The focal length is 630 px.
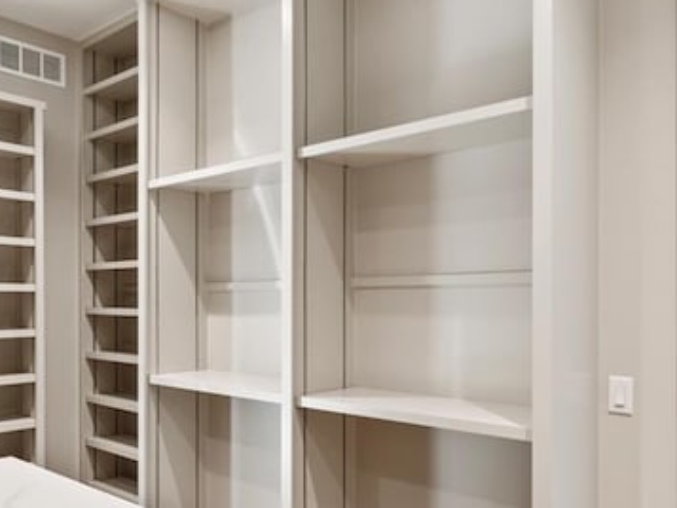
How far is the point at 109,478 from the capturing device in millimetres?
3383

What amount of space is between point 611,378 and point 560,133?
2.46 ft

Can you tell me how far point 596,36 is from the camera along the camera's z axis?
1976mm

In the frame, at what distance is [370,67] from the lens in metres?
2.51

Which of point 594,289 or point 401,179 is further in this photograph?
point 401,179

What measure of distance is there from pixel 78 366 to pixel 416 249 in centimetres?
210

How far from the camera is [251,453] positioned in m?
2.82

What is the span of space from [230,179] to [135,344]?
127cm

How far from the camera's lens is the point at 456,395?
7.11 feet

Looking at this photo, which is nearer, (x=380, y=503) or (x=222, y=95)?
(x=380, y=503)

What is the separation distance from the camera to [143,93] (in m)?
2.93

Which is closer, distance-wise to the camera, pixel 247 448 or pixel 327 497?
pixel 327 497

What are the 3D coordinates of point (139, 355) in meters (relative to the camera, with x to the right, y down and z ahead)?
(-0.91, 0.47, 2.84)

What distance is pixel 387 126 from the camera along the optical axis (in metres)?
2.42

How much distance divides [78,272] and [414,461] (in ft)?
7.12

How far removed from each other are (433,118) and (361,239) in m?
0.58

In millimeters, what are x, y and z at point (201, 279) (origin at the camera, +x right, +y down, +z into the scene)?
(-661, 128, 3044)

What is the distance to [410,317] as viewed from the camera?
2.31 meters

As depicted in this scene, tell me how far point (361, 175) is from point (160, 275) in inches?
41.6

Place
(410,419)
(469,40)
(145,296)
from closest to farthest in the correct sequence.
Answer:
(410,419), (469,40), (145,296)

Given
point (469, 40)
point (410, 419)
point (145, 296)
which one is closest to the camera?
point (410, 419)

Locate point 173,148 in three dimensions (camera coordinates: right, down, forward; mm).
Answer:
(-769, -484, 2984)

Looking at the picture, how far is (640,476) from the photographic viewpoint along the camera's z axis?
71.5 inches
